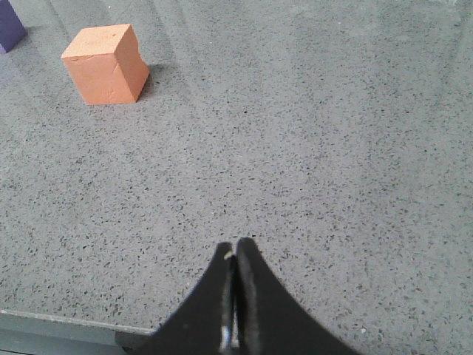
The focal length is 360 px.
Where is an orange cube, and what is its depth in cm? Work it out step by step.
Location: (109, 72)
Endpoints: (91, 27), (119, 103)
Apparent size = sqrt((119 - 91)^2 + (103 - 27)^2) = 81 px
Actual size ≈ 8.8 cm
Depth = focal length * actual size / apparent size = 360 * 8.8 / 81 = 39.1 cm
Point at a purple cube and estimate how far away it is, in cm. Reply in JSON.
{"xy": [12, 29], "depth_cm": 55.4}
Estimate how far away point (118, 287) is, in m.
0.26
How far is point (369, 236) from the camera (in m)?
0.25
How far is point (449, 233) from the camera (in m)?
0.24
